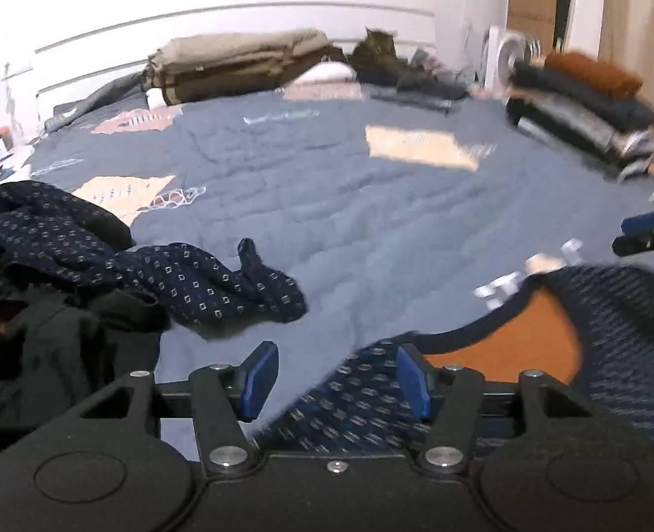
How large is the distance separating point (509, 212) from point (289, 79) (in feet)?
2.915

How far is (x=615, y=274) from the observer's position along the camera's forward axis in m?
0.305

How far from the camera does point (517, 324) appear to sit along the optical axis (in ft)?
0.905

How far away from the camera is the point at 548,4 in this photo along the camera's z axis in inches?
49.00

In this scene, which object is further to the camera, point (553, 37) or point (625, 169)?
point (553, 37)

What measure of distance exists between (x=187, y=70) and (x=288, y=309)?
95.3cm

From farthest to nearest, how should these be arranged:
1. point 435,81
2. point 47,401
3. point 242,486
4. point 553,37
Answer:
point 553,37 > point 435,81 > point 47,401 > point 242,486

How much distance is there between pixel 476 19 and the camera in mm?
1520

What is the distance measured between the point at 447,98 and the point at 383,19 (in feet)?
2.267

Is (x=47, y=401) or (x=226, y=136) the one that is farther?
(x=226, y=136)

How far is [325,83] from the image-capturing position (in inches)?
43.54

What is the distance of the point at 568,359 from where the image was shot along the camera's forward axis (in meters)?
0.243

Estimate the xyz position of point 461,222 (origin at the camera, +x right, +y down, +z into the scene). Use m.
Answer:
(0.161, -0.051, 0.417)

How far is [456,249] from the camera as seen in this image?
370 millimetres

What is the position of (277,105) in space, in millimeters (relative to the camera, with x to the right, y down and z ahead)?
(-126, -403, 863)

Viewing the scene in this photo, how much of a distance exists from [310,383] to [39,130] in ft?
4.632

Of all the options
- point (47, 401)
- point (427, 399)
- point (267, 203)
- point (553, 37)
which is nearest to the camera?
point (427, 399)

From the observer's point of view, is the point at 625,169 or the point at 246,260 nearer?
the point at 246,260

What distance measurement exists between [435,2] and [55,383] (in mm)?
1953

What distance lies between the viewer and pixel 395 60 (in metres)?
1.238

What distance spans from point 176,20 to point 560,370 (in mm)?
1468

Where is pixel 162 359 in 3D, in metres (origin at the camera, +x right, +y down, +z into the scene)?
(-0.122, 0.069, 0.249)

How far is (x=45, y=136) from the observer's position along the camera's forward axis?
853mm
